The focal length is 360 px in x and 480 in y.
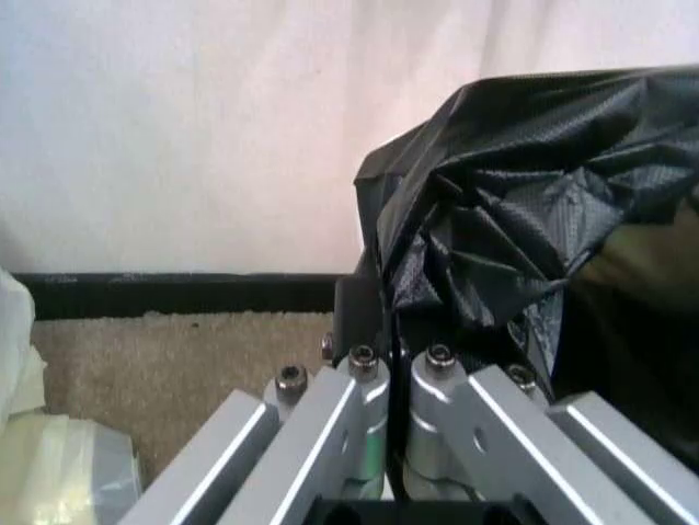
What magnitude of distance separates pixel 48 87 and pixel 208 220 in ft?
0.556

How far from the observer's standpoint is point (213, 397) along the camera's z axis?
41.2 cm

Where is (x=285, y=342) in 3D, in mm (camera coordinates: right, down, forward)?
(-86, 80, 476)

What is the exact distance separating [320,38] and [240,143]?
0.118m

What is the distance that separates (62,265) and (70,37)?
20.4 centimetres

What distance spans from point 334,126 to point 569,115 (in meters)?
0.333

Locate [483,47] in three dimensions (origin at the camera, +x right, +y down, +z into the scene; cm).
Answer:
(14.9, -17.9, 39.5)

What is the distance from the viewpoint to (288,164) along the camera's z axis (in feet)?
1.349

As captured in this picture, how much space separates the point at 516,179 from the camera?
0.096 m

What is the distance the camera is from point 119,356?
416 millimetres

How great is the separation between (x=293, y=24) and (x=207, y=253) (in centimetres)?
23.0

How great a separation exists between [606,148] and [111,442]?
392 mm

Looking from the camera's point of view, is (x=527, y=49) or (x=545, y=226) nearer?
(x=545, y=226)

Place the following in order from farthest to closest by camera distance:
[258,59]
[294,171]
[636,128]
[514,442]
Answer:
[294,171] → [258,59] → [636,128] → [514,442]

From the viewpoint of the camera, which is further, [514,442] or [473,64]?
[473,64]

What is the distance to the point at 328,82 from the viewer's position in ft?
1.236

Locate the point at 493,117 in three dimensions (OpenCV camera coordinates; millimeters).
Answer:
(40, -30, 98)

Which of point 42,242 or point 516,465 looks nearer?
point 516,465

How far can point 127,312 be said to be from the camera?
44.7 centimetres

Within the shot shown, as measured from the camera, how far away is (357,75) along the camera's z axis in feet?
1.244

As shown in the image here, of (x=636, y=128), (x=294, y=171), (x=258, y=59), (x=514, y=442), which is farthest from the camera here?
(x=294, y=171)

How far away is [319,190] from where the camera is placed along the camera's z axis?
0.436 m

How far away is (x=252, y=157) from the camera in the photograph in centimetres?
39.8
